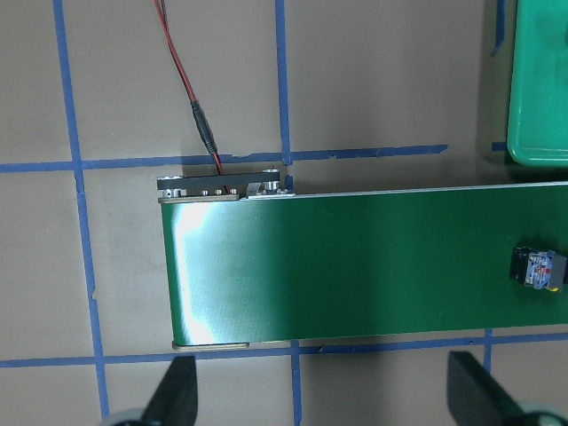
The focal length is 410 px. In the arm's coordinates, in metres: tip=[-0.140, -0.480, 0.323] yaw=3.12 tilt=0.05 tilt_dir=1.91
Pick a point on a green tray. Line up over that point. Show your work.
Green tray: at (537, 137)
Where the gripper would land: (294, 233)
Offset right in the picture ≈ 0.283 m
Offset up in the picture ≈ 0.096 m
Picture right, in the arm's axes = (cos(yaw), sin(yaw)) = (cos(3.12), sin(3.12)) = (-1.000, 0.022)
Picture up, in the arm's axes = (-sin(yaw), cos(yaw)) = (-0.022, -1.000)
Move = offset right × picture right + offset up × picture up = 0.283 × (-1.000, 0.022) + 0.096 × (-0.022, -1.000) = (-0.285, -0.090) m
New position = tip + move = (-0.140, -0.480) + (-0.285, -0.090) = (-0.425, -0.570) m
Length of the move = √((-0.285)² + (-0.090)²) = 0.299 m
Lined up to begin with (within 0.02 m)? 0.299 ≥ 0.02, so no
